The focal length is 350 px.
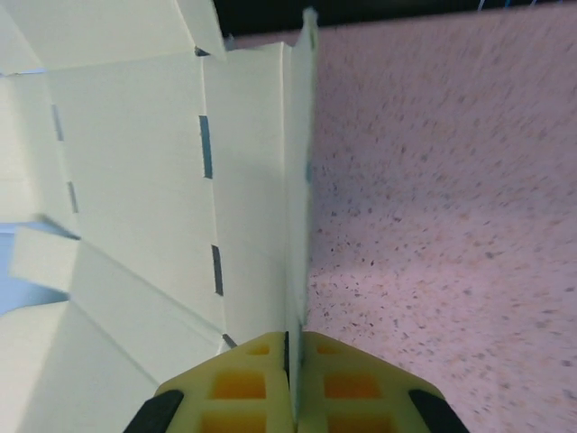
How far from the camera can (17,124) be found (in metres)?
0.237

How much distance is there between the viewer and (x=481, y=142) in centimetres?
23.1

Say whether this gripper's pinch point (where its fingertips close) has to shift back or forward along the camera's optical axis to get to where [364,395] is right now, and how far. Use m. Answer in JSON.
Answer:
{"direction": "back", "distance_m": 0.023}

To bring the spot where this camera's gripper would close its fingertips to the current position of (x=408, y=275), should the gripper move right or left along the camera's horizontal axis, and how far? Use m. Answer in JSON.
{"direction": "right", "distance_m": 0.071}

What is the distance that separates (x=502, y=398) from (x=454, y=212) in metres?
0.106

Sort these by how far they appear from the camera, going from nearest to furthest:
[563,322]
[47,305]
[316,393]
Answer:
[316,393]
[563,322]
[47,305]

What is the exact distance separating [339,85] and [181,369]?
0.219 m

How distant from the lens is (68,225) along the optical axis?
24.2 centimetres

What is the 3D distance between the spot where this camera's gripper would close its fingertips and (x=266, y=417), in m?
0.039

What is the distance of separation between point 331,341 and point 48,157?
0.777ft

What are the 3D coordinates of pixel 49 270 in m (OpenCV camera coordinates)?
(-0.167, 0.035, 0.242)

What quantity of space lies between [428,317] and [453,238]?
51 millimetres

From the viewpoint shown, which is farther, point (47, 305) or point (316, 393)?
point (47, 305)

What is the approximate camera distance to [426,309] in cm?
20.7

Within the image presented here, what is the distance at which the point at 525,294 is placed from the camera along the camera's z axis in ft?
0.657

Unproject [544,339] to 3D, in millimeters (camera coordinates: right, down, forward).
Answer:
(140, 66, 192)

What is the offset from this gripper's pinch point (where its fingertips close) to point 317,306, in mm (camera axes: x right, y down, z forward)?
(16, 19, 125)

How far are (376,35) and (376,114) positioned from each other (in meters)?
0.070

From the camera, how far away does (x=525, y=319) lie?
19.6cm

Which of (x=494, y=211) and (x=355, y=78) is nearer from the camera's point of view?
(x=494, y=211)

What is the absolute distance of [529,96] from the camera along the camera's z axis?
0.769 feet

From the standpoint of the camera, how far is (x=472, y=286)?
0.207m

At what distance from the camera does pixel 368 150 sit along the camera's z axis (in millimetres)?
244

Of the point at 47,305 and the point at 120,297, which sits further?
the point at 47,305

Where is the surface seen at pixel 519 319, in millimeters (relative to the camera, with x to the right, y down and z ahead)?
(130, 56, 197)

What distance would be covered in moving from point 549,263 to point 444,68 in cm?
14.9

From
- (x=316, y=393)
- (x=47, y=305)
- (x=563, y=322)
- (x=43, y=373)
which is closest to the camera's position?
(x=316, y=393)
